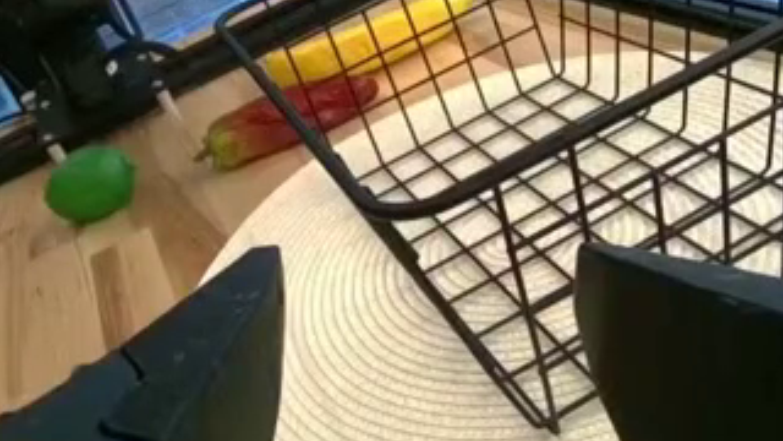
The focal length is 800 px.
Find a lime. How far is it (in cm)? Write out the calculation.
Position in the image: (91, 177)
Opposite edges: (62, 215), (122, 155)
Size in pixels = √((122 - 62)² + (215 - 155)²) = 85 px
True size ≈ 6.0 cm
Distance from the camera = focal length · true size / size in pixels = 800 · 6.0 / 85 = 56.5 cm
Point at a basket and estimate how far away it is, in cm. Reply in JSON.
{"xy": [495, 177], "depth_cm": 21.4}
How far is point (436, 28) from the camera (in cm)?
57.5
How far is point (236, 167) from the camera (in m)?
0.568
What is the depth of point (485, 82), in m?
0.550
